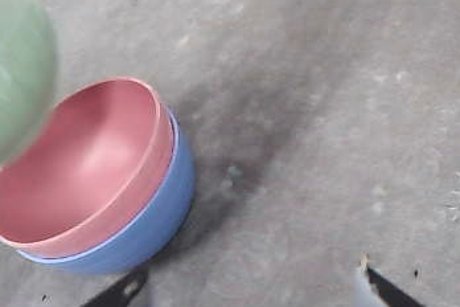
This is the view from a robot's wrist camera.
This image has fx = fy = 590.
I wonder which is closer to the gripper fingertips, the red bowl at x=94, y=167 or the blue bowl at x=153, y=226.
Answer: The blue bowl
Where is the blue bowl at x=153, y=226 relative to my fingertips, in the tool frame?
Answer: Left: 0.065 m, down: 0.108 m and forward: 0.236 m
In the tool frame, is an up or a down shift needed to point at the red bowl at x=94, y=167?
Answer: Down
